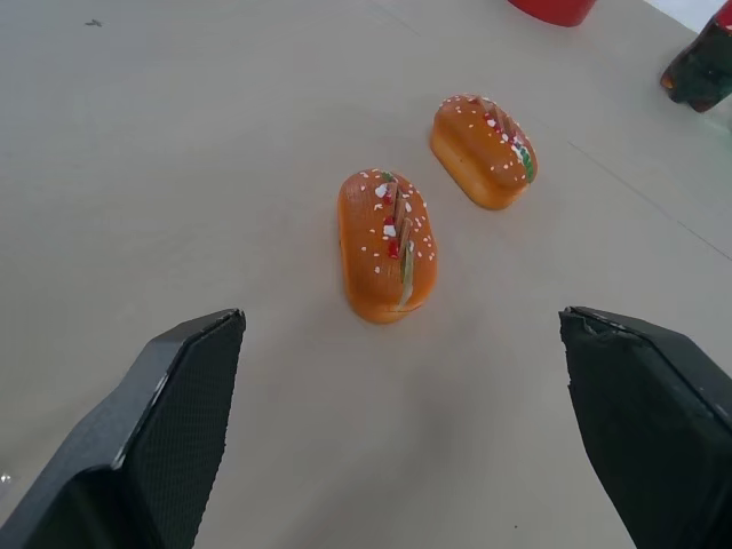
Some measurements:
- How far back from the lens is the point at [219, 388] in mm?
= 85
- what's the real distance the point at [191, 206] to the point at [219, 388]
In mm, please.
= 155
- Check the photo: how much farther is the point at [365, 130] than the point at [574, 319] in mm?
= 199
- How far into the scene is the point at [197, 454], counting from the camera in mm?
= 73
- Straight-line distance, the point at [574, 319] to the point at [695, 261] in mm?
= 289
